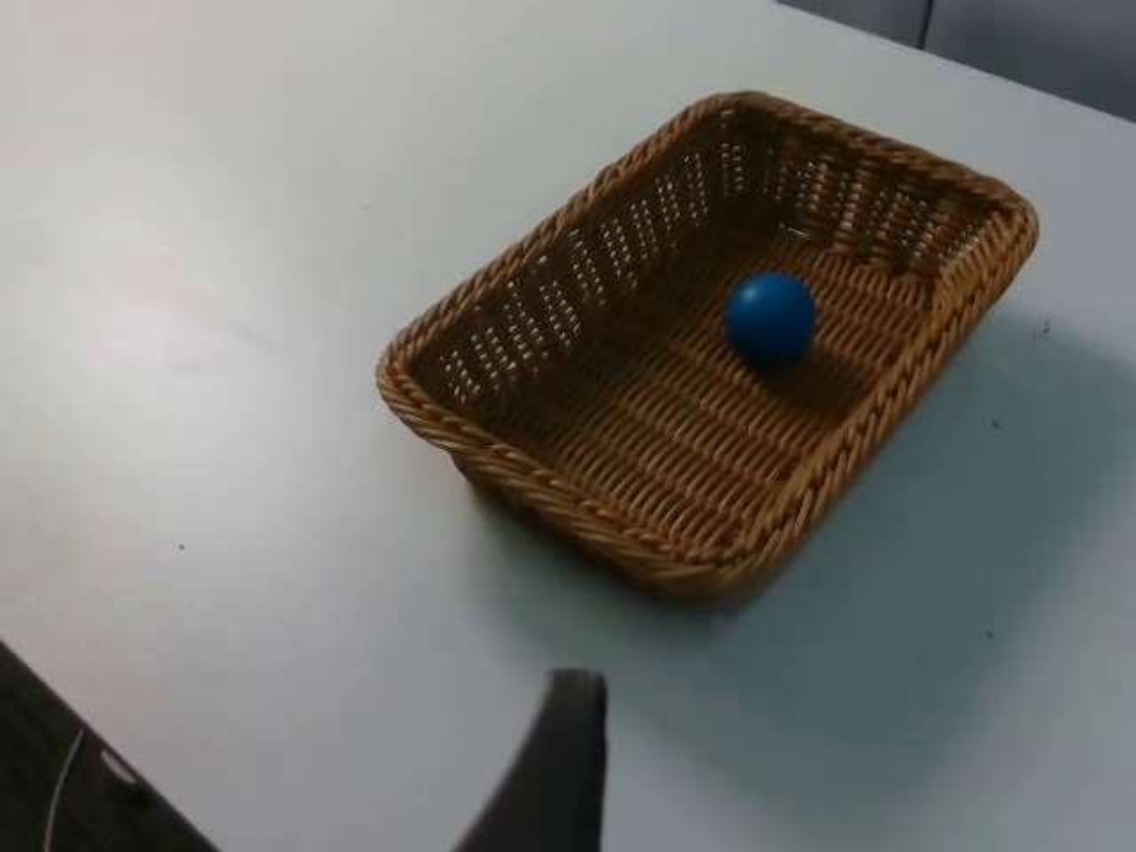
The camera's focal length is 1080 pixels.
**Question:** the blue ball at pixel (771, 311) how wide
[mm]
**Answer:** 42 millimeters, roughly.

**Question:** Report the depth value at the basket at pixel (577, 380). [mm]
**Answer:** 537 millimeters.

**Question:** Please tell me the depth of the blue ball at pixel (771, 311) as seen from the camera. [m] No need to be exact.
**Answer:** Its depth is about 0.51 meters.

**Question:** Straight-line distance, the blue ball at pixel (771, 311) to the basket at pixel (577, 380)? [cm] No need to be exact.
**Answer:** 10 centimeters

